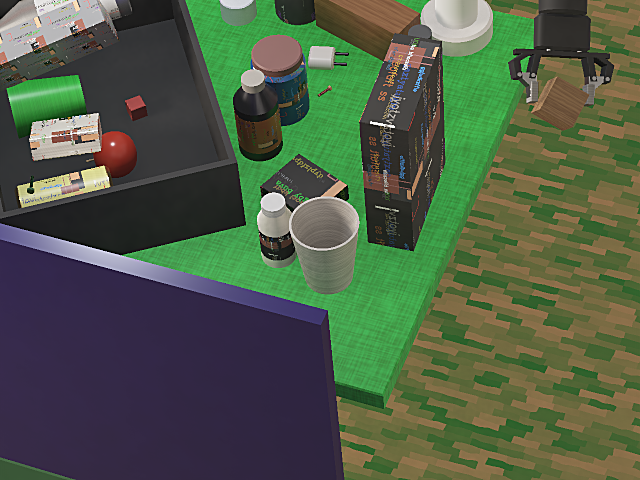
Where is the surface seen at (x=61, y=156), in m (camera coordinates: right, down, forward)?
(-0.326, -0.105, 2.731)

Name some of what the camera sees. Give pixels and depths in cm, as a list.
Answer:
- box [403, 141]: 255.1 cm

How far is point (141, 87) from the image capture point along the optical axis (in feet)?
9.56

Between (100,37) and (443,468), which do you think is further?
(443,468)

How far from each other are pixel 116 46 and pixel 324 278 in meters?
0.53

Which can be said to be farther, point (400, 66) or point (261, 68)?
point (261, 68)

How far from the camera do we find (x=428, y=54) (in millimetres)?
2611

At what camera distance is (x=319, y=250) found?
258.6 cm

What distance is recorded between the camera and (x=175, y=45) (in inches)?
116.56

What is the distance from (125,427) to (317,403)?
0.29 meters

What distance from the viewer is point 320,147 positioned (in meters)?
2.83

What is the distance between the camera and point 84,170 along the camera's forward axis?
9.008 feet

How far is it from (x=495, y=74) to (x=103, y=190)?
0.58 meters

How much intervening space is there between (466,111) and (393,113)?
1.045 feet

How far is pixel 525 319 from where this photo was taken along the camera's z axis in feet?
11.48

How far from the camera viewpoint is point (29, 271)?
2.32 meters

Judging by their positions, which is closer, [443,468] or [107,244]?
[107,244]

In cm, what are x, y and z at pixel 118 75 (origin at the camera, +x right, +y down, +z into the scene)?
(-27.3, -22.2, 293.1)
